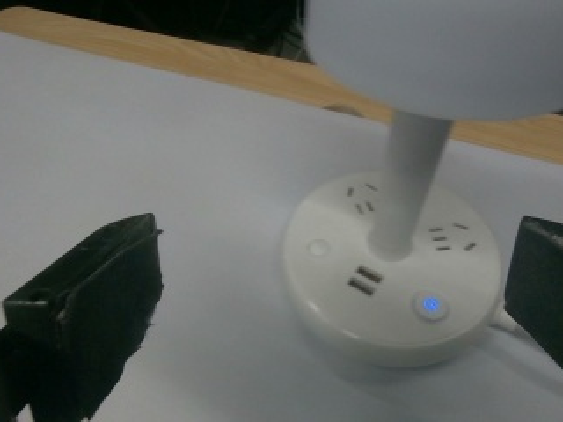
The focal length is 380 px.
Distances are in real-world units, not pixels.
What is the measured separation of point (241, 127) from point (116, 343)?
27.5 centimetres

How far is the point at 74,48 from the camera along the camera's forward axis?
0.474 m

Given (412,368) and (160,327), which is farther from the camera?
(160,327)

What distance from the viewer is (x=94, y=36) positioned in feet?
1.622

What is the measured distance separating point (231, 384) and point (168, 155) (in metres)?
0.188

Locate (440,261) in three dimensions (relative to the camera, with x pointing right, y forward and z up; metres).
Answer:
(0.085, 0.202, -0.027)

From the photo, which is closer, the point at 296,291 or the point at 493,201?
the point at 296,291

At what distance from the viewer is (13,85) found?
0.389 metres

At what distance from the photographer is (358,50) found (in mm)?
104

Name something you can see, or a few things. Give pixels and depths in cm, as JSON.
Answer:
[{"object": "rounded shade", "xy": [475, 53], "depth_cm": 9.1}, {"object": "glowing blue button", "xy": [430, 306], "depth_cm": 18.4}]

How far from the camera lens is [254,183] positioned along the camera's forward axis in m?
0.286

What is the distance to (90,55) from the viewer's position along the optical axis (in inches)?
16.58

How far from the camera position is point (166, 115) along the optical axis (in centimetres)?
34.5

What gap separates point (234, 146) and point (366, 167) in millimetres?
107

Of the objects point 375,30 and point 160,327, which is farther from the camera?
point 160,327

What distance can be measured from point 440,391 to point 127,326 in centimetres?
17.1

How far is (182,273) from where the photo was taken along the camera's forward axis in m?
0.240

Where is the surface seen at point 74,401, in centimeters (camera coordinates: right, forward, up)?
(-3.3, 6.1, -3.0)
